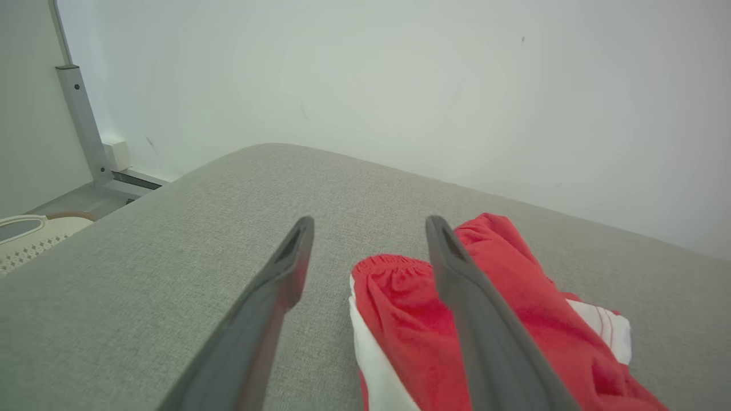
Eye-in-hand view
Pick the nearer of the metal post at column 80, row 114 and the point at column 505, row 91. Going with the point at column 505, row 91.
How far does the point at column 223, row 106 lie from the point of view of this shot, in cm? About 66.2 cm.
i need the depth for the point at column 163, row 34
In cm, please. Approximately 61.0 cm.
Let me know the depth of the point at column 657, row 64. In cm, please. It's about 45.7 cm away.
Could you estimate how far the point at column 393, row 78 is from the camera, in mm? It's 563 mm away.
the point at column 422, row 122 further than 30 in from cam no
